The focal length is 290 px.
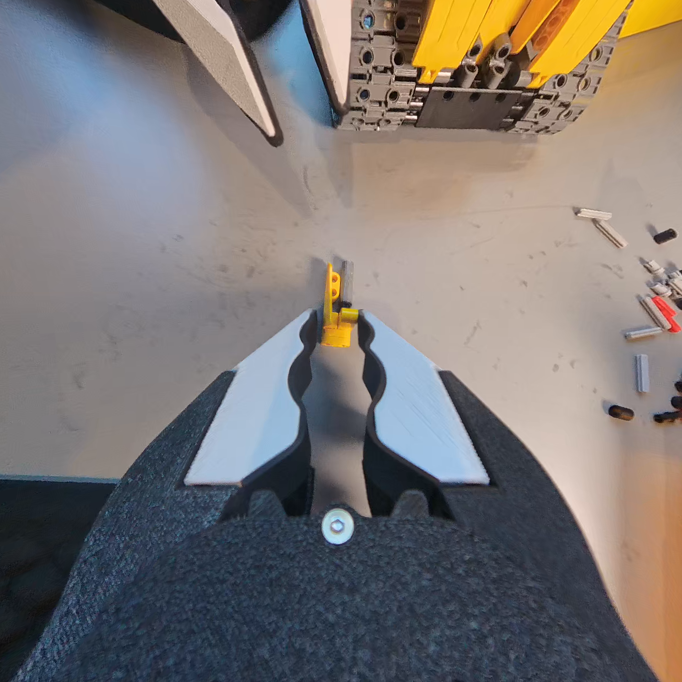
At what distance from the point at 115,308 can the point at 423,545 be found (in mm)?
168

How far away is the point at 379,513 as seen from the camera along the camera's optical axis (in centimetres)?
14.1

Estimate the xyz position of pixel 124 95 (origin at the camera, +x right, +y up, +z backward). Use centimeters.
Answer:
(-12.7, 14.4, -16.8)

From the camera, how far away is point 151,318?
0.15 m

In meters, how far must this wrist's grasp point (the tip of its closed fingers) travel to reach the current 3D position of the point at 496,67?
0.16

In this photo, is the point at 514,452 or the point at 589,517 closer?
the point at 514,452

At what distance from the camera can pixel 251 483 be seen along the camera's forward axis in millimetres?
63

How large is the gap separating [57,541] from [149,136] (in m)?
0.20

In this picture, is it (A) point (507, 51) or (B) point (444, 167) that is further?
(B) point (444, 167)

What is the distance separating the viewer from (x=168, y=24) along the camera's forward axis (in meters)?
0.17

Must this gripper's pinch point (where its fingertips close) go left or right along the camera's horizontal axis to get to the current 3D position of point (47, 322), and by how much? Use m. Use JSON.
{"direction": "left", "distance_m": 0.143}

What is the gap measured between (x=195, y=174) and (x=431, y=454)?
0.19 meters

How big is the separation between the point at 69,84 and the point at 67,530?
23.2 cm

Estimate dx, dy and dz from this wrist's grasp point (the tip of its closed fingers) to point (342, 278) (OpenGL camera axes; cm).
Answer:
(0.1, 2.1, -0.9)

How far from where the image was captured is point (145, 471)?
0.06m

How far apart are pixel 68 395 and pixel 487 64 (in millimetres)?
273

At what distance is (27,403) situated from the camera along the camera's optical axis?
5.17 inches

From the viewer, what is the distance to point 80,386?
0.445ft

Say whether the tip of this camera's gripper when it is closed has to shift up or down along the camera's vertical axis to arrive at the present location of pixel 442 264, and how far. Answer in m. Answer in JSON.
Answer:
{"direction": "up", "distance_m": 0.032}

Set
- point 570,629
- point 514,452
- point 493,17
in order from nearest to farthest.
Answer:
1. point 570,629
2. point 514,452
3. point 493,17

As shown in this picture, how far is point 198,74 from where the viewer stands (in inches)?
6.98

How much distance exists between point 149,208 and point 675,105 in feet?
1.31

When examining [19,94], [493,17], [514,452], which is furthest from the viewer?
[19,94]

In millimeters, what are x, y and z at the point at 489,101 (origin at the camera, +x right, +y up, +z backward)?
(86, 139, -166)

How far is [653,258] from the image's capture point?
19.8cm

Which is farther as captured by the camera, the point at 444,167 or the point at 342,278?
the point at 444,167

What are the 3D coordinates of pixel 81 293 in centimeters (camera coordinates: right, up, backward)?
(-13.0, 2.4, -14.4)
